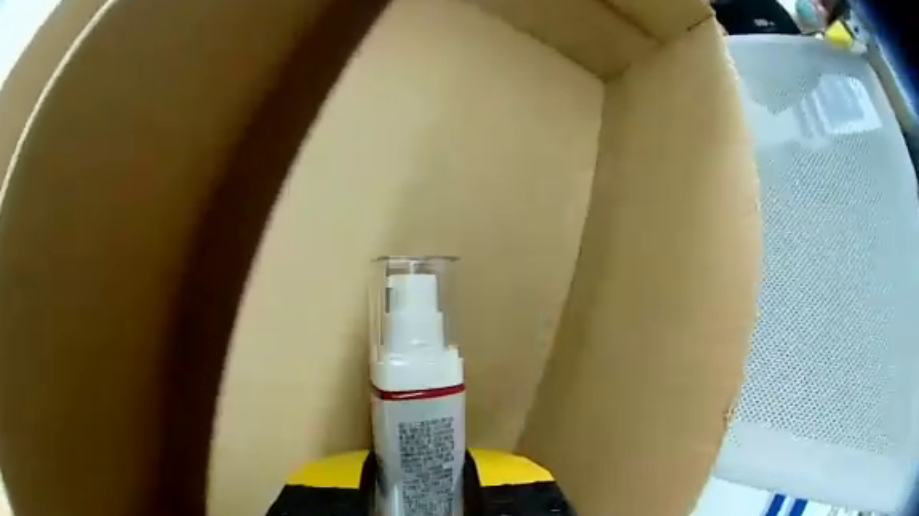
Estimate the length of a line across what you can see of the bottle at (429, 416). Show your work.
Physical span ≈ 2.9 cm
Endpoints: (373, 416), (464, 416)
Span in the image = 464 − 373 = 91 px
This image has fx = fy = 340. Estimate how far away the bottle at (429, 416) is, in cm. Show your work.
Distance from the camera = focal length × physical span / span in the image = 340 × 2.9 / 91 = 10.8 cm
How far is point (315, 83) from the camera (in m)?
0.111
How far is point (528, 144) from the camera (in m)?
0.135
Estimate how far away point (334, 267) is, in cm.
11.8
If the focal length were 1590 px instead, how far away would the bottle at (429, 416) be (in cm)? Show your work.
Distance from the camera = focal length × physical span / span in the image = 1590 × 2.9 / 91 = 50.7 cm
